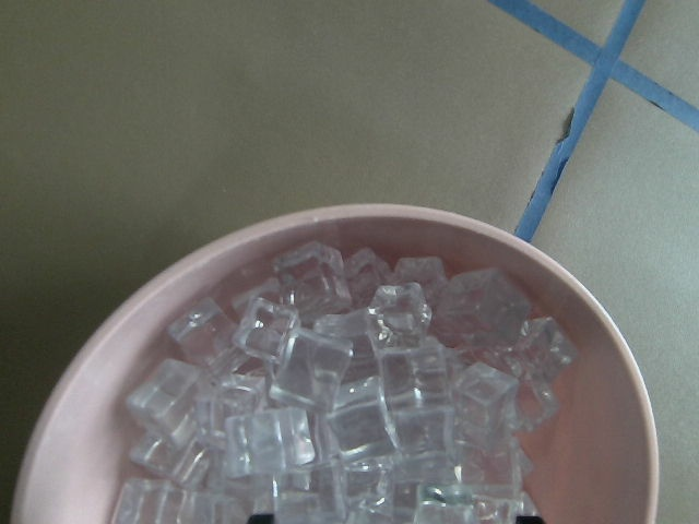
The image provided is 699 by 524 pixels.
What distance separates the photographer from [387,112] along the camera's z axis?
241 millimetres

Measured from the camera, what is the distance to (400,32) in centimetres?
23.7

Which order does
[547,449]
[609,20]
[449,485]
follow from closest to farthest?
[449,485] < [547,449] < [609,20]

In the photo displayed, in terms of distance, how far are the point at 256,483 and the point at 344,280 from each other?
87 mm

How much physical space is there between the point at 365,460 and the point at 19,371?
6.25 inches

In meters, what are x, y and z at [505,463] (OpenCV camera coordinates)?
(0.061, 0.080, 0.199)

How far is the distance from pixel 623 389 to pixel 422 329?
0.07 m

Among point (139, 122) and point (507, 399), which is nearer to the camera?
point (507, 399)

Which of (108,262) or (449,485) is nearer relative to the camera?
(449,485)

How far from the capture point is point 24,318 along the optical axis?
22.2cm

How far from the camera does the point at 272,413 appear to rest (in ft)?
0.57

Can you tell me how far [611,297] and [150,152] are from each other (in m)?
0.25

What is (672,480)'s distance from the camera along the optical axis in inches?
11.73

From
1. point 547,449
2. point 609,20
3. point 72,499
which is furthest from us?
point 609,20

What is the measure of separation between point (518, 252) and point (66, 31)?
20.4 cm

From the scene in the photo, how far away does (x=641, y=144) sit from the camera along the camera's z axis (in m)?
0.27

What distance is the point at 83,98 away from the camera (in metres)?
0.22

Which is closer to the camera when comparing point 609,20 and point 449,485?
point 449,485

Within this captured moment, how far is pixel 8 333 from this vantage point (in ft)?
0.73

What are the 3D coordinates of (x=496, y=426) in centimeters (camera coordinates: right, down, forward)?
(5.6, 6.4, 19.6)

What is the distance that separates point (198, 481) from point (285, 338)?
0.241ft

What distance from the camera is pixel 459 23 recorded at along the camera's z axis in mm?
241

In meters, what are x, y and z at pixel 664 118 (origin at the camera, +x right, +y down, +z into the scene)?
(0.167, -0.075, 0.267)
